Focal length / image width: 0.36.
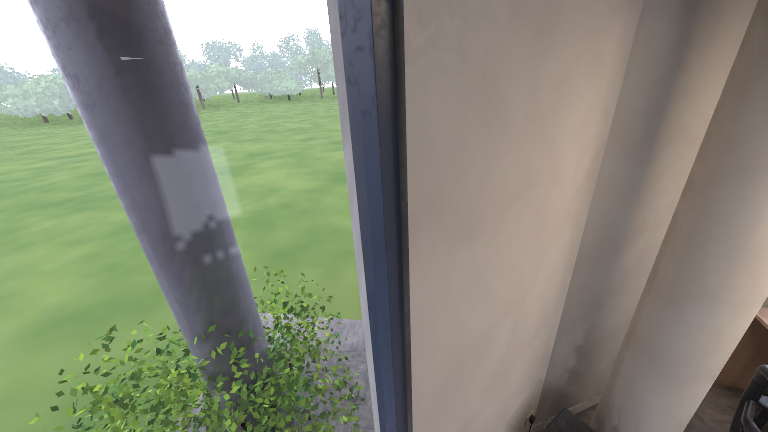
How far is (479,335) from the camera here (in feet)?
3.174

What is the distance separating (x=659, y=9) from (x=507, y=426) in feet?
6.326

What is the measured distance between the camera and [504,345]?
1.149 meters

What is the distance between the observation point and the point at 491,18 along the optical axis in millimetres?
555

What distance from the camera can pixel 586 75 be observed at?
883 millimetres

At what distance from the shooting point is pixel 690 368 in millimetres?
1175

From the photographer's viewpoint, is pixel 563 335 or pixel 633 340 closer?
pixel 633 340

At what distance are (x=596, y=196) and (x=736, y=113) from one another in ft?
1.555

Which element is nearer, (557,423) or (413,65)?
(413,65)

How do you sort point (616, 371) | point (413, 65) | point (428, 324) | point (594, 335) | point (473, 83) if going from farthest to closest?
1. point (594, 335)
2. point (616, 371)
3. point (428, 324)
4. point (473, 83)
5. point (413, 65)

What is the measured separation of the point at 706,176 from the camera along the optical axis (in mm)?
995

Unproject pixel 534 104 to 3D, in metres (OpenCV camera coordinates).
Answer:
(0.380, -0.282, 0.746)

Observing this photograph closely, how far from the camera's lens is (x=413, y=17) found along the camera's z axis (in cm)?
44.8

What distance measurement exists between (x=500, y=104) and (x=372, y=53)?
34.5cm

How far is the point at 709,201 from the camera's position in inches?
39.05

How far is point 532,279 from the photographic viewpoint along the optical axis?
3.684 ft

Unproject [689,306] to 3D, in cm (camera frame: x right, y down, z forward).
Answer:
(114.2, 33.8, 110.4)

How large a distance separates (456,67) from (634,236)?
1548 mm

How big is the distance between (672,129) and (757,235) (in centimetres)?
57.0

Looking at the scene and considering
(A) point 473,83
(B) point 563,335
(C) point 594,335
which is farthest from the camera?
(C) point 594,335

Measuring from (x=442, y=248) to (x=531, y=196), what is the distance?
40.3 cm

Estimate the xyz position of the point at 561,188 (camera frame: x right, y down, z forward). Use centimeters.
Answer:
(61.9, -9.6, 102.9)

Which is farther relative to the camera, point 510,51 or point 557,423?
point 557,423
